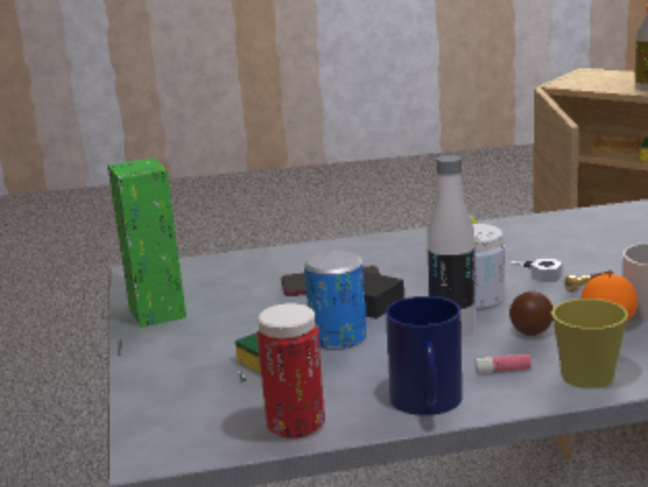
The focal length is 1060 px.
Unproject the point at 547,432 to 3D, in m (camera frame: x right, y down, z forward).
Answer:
(0.249, 0.210, 1.169)

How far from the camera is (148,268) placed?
144.2cm

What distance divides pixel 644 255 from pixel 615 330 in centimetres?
27.9

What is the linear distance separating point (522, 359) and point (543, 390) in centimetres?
5.6

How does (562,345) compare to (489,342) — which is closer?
(562,345)

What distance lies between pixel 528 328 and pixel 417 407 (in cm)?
22.9

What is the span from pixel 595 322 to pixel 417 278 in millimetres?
366

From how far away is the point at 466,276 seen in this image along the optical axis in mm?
1337

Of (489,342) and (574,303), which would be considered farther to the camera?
(489,342)

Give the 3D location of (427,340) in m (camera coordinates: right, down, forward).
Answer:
(0.112, 0.105, 1.139)

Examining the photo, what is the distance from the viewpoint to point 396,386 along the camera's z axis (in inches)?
46.71

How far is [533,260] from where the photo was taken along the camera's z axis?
1.600 m

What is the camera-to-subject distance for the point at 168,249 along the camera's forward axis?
4.740 feet

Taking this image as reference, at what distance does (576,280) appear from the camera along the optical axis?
1.466 m

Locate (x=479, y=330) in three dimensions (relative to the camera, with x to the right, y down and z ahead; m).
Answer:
(0.203, 0.114, 1.379)

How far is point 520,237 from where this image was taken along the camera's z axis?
1.696m

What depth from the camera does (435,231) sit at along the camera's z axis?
132.3 centimetres

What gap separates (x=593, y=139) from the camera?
2.397 meters

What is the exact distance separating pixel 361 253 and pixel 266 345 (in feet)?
1.892

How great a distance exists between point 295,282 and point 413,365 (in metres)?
0.427
